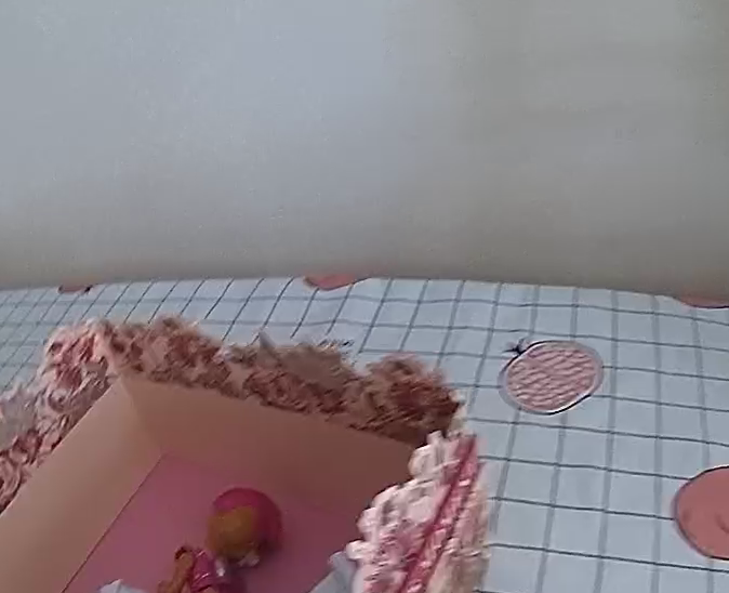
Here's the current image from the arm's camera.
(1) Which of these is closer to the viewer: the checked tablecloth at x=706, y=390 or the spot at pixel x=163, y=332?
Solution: the spot at pixel x=163, y=332
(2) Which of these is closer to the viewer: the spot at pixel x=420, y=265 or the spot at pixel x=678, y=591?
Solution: the spot at pixel x=678, y=591
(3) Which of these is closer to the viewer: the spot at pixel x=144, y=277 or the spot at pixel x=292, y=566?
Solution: the spot at pixel x=292, y=566
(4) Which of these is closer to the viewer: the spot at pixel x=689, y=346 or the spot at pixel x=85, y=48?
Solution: the spot at pixel x=689, y=346
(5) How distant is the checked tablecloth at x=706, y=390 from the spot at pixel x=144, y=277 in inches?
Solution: 22.0 inches
